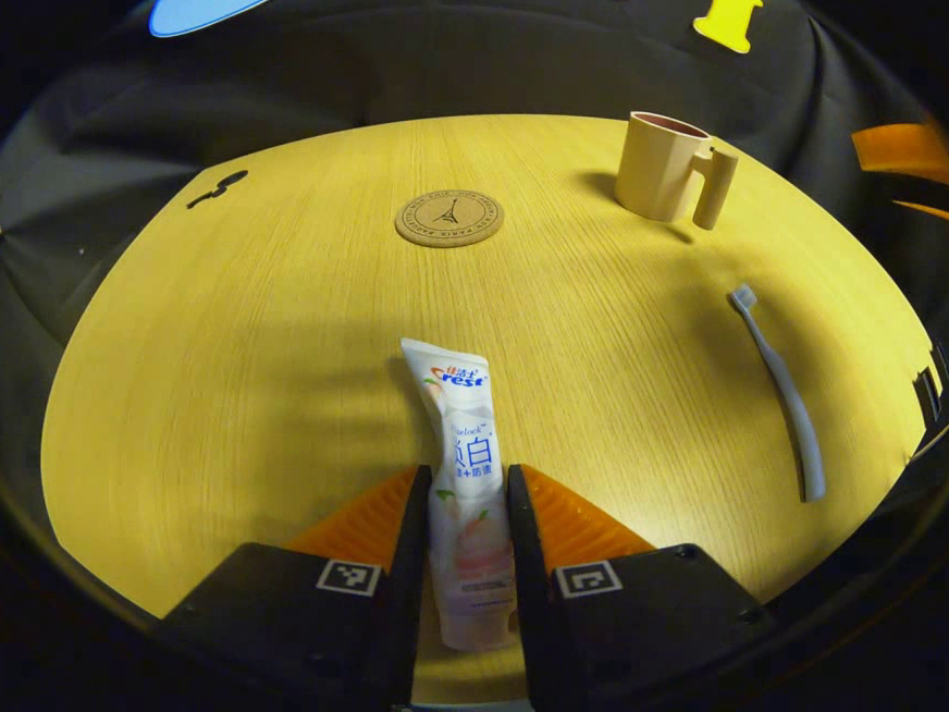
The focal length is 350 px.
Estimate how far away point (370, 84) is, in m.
0.381
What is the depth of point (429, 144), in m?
0.383
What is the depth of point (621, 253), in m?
0.240
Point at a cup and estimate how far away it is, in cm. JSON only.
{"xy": [665, 144], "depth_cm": 20.5}
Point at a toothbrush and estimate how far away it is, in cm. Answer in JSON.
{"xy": [742, 296], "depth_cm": 20.3}
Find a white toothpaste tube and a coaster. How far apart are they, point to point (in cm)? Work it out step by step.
White toothpaste tube: at (471, 547), depth ≈ 10.2 cm
Coaster: at (453, 218), depth ≈ 26.7 cm
Offset across the image ≈ 19.0 cm
Depth offset = 26.7 - 10.2 = 16.5 cm
Total distance = √(offset across the image² + depth offset²) = √(19.0² + 16.5²) = 25.2 cm
